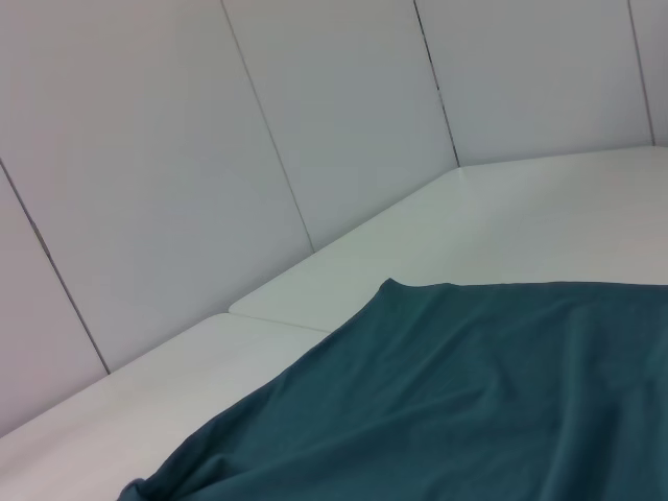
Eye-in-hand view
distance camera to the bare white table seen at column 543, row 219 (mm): 846
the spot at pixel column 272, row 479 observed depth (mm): 494
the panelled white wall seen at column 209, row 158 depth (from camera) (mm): 952
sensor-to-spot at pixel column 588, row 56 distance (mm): 1003
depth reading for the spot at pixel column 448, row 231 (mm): 939
